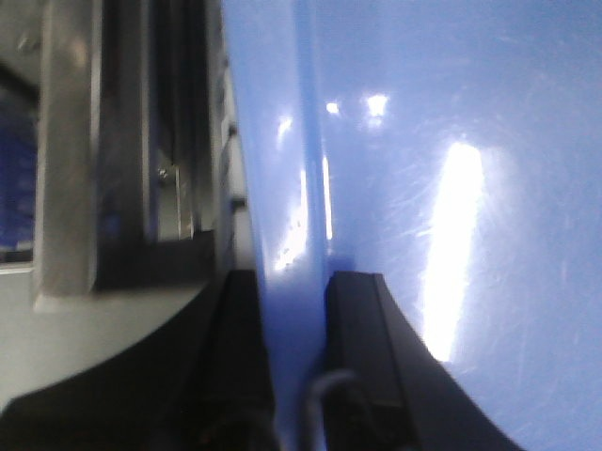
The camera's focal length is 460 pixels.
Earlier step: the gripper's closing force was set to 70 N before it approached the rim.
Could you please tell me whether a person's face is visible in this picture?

No, there is no person's face visible in the picture.

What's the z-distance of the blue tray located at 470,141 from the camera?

5.8 in

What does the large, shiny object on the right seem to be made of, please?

Smooth, glossy plastic

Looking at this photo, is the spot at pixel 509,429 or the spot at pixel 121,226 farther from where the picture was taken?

the spot at pixel 121,226

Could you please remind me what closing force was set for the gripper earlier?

70 N

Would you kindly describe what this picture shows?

A close-up view shows two black gripper fingers at the rim of a large, glossy blue object, with a blurry grey metal structure on the left.

